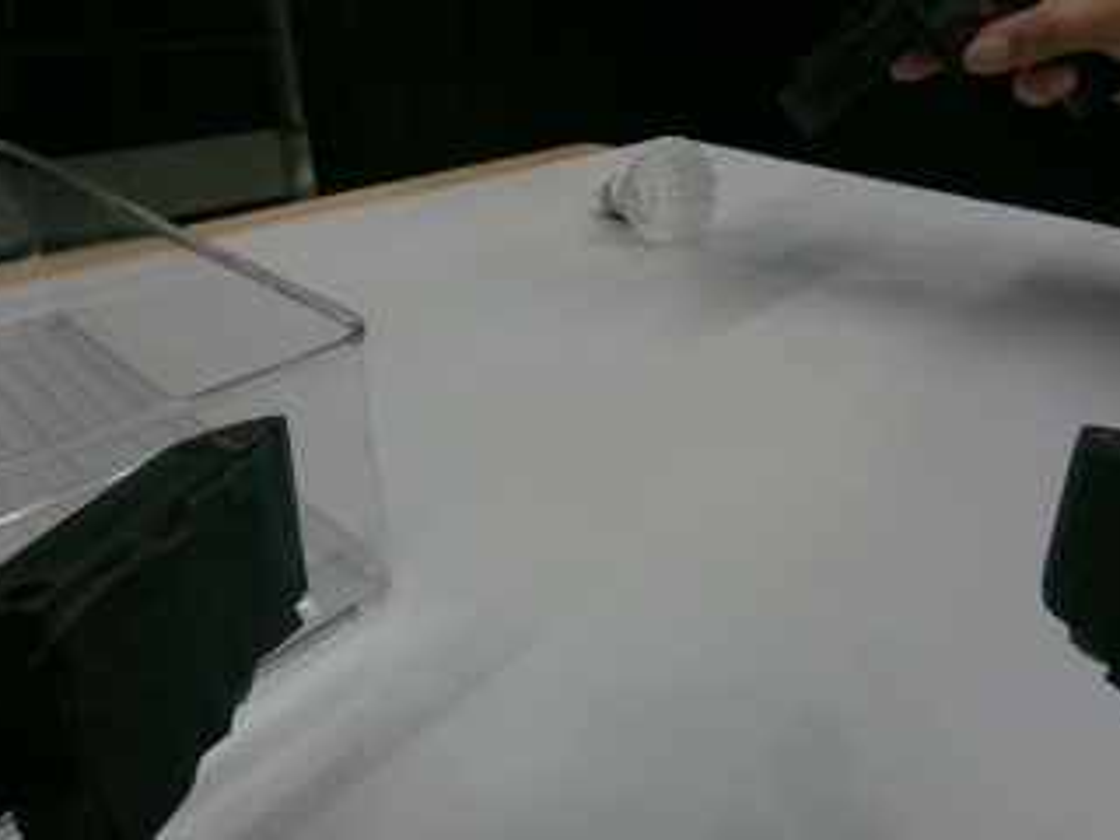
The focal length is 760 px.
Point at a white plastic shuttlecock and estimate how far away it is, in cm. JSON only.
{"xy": [659, 194], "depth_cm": 46.9}
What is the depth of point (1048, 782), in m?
0.170
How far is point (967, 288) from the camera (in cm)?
42.9
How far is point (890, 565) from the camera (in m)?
0.229
